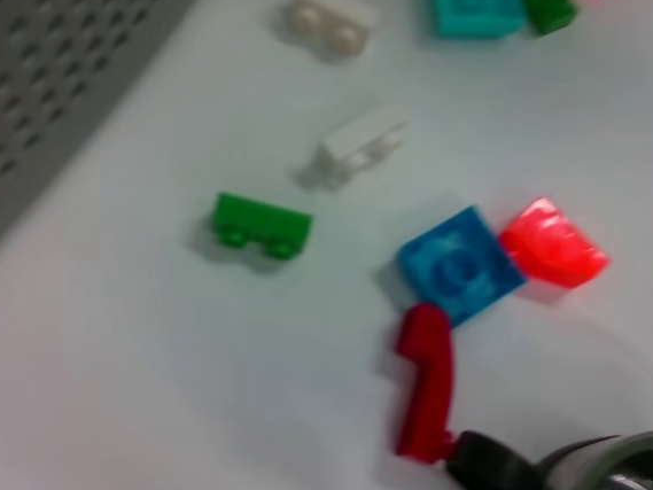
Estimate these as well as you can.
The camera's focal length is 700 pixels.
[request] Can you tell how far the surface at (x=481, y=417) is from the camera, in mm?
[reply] 228 millimeters
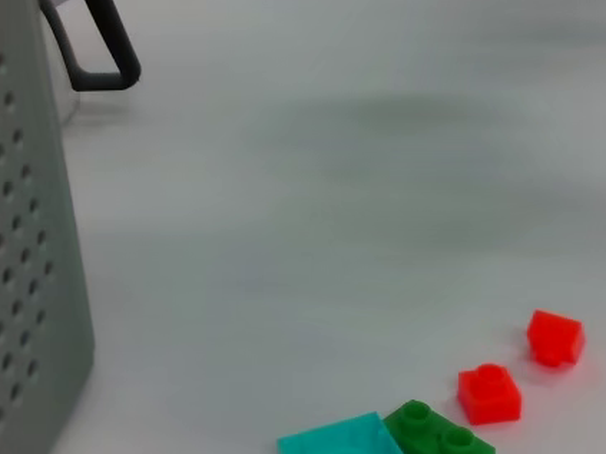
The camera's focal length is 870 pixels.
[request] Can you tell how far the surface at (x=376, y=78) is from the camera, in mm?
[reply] 534 millimeters
